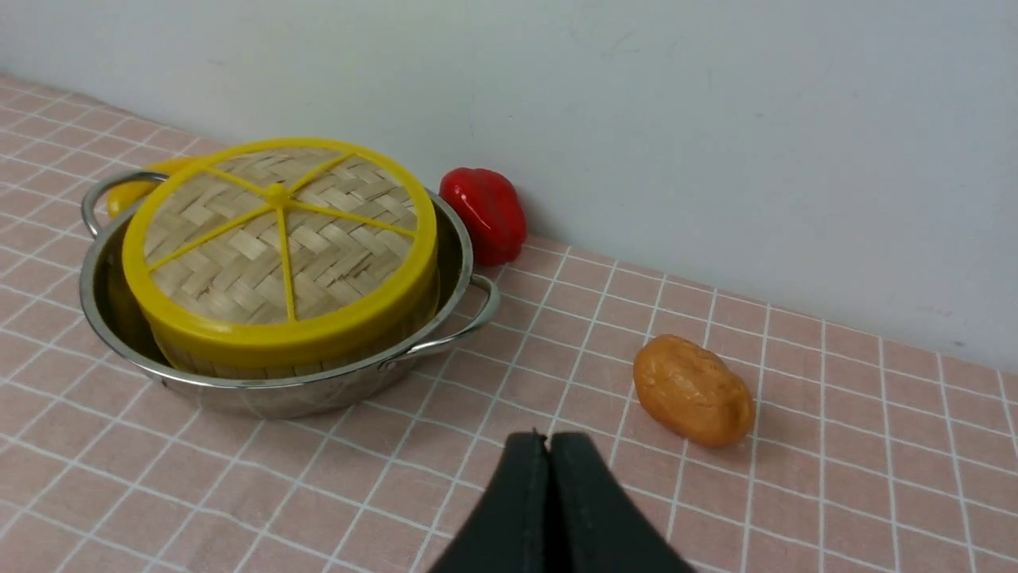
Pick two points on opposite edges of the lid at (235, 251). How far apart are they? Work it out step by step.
True size ≈ 21.9 cm
Opposite edges: (126, 275), (433, 209)
Apparent size = √((433 - 126)² + (275 - 209)²) = 314 px
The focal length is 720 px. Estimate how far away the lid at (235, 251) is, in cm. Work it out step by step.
Distance = focal length · true size / apparent size = 720 · 21.9 / 314 = 50.2 cm
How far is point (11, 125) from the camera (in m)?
0.795
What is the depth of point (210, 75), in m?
0.755
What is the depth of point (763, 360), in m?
0.598
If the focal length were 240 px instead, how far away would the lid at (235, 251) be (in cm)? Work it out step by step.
Distance = focal length · true size / apparent size = 240 · 21.9 / 314 = 16.7 cm
